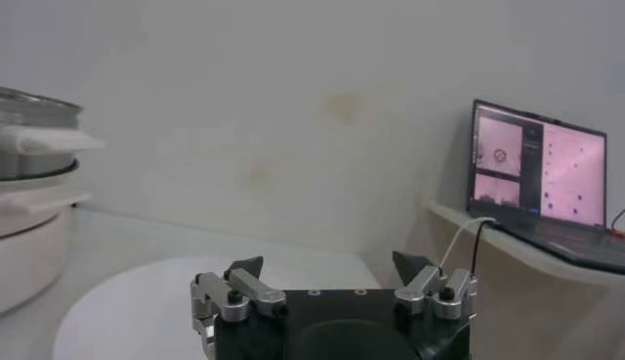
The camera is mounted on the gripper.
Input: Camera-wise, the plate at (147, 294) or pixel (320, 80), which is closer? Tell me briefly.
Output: Going with the plate at (147, 294).
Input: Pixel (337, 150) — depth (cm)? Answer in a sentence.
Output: It's 70.8 cm away.
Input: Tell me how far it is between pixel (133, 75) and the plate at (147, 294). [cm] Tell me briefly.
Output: Best guess: 44.9 cm.
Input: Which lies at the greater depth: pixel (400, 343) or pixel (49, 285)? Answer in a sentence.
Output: Pixel (49, 285) is the farther one.
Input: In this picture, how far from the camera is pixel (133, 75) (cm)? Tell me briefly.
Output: Approximately 63.2 cm.
